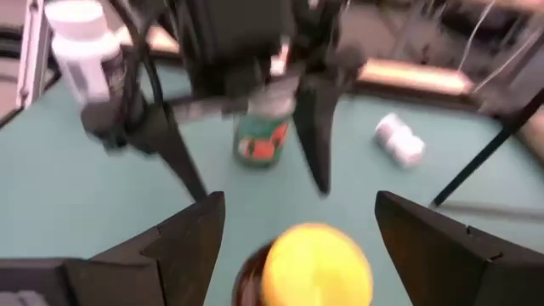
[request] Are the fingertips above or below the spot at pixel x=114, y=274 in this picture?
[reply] above
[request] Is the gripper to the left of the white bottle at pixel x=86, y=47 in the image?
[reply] no
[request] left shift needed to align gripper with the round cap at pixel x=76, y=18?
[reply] yes
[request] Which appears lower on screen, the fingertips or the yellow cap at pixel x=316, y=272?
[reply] the yellow cap at pixel x=316, y=272
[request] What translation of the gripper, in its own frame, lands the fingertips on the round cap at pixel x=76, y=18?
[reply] 8.0 inches left, 3.5 inches up, 8.0 inches forward
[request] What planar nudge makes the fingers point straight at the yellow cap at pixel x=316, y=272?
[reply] 0.3 inches right, 1.0 inches down
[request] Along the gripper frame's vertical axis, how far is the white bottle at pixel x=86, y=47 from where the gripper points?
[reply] 2.4 inches up
